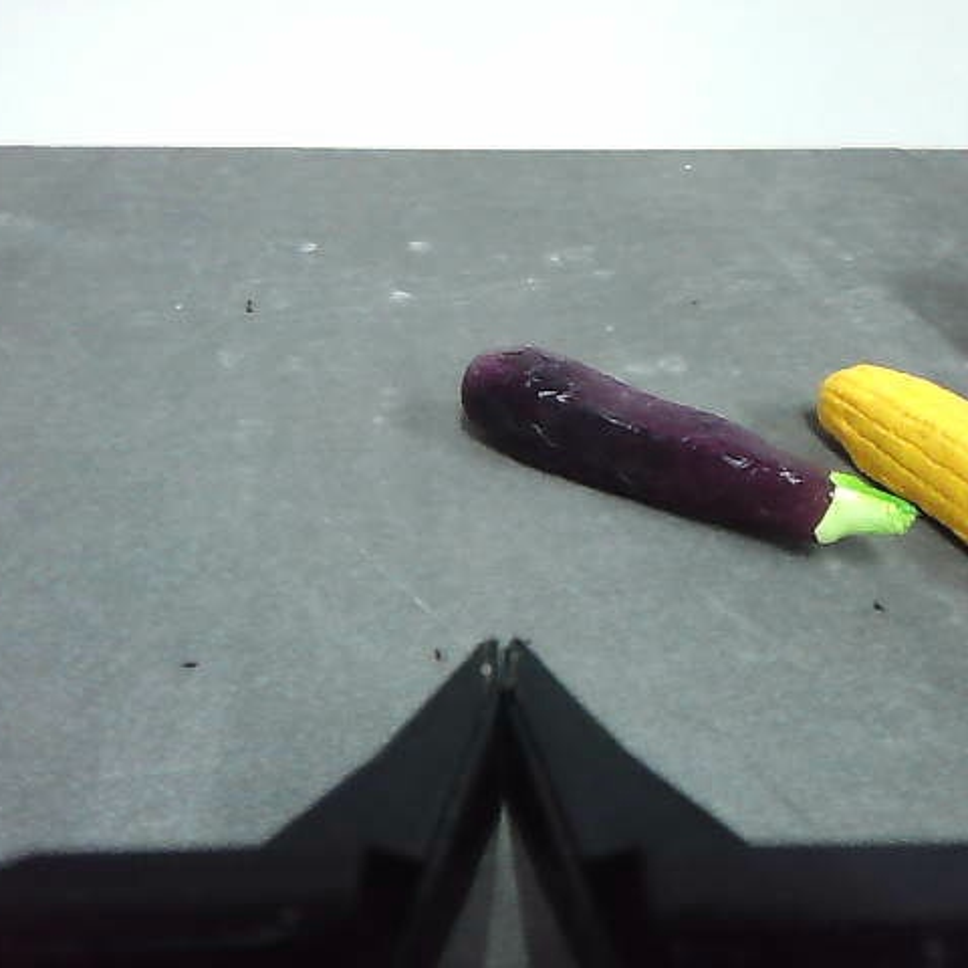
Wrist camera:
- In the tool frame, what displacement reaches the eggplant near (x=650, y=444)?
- 2.1 in to the right; 1.2 in down; 7.8 in forward
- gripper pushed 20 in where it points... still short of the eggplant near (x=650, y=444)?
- no
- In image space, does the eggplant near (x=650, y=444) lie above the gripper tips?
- yes
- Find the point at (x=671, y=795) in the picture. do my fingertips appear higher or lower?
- higher
